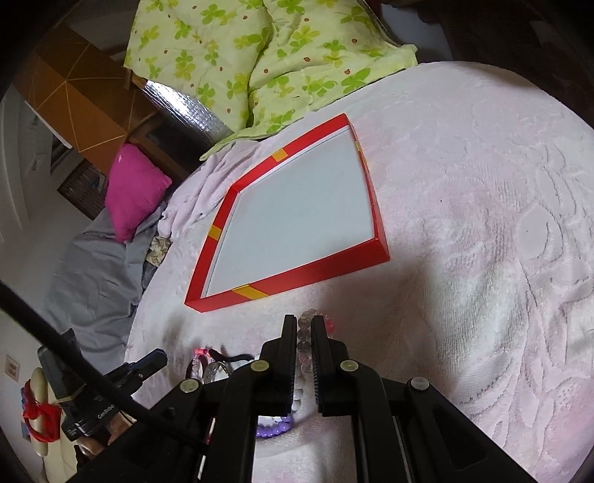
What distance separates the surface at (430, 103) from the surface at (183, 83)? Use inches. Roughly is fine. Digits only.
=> 37
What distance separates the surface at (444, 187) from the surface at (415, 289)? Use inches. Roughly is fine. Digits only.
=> 4
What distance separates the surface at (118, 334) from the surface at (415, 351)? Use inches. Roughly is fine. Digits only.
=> 36
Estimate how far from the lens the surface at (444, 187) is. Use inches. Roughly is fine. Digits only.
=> 7
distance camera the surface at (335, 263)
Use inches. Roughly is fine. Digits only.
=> 7
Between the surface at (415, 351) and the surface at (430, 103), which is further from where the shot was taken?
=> surface at (430, 103)
